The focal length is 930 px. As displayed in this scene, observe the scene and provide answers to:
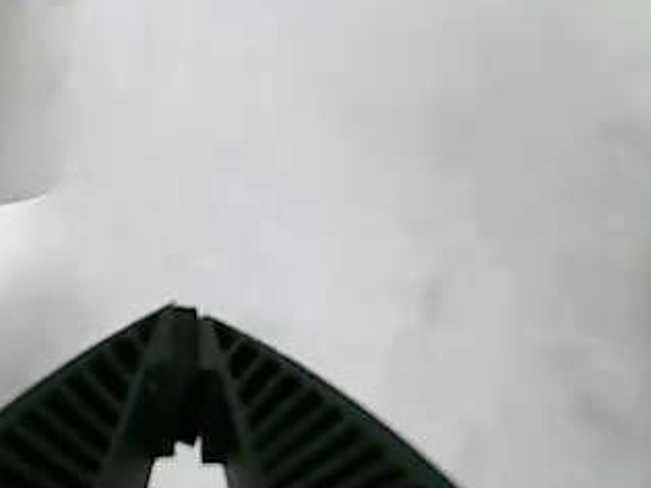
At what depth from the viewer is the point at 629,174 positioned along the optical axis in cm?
15.5

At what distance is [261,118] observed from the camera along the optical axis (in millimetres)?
145

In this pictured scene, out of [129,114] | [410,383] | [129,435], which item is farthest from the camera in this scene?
[410,383]

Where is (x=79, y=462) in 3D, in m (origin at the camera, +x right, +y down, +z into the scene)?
(-0.026, 0.023, 0.097)

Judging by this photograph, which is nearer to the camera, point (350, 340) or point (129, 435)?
point (129, 435)

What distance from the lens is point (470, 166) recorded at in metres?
0.15

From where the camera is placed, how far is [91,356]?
113 millimetres

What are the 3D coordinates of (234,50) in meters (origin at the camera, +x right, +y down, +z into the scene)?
(-0.014, -0.029, 0.139)

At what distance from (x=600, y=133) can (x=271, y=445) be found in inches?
3.16

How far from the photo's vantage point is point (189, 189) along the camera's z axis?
149mm

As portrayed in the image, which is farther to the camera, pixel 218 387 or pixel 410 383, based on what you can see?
pixel 410 383

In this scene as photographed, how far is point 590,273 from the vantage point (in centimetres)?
16.3

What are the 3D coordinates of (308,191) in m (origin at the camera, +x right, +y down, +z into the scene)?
(-0.003, -0.009, 0.151)

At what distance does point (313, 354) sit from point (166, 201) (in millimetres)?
39

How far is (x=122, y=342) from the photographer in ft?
0.39

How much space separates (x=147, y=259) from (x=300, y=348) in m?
0.03

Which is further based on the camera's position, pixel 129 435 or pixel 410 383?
pixel 410 383

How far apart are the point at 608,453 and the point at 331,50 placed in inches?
3.73

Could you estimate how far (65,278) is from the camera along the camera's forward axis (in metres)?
0.15

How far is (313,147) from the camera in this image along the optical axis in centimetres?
14.8

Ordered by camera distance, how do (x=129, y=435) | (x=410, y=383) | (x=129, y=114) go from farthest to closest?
(x=410, y=383), (x=129, y=114), (x=129, y=435)
